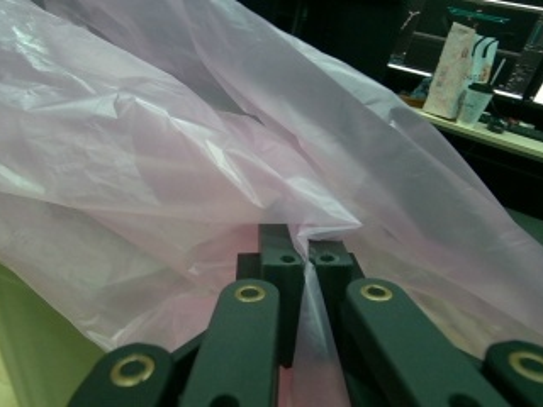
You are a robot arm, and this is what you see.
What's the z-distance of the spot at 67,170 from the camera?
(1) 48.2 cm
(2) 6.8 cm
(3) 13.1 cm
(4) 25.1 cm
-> (3) 13.1 cm
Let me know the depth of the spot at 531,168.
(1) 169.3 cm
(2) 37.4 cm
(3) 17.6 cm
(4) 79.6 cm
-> (1) 169.3 cm
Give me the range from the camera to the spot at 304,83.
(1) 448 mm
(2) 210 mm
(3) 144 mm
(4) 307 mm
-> (3) 144 mm
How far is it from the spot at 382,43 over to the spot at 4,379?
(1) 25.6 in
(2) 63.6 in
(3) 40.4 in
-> (2) 63.6 in
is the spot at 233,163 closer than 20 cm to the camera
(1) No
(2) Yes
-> (2) Yes
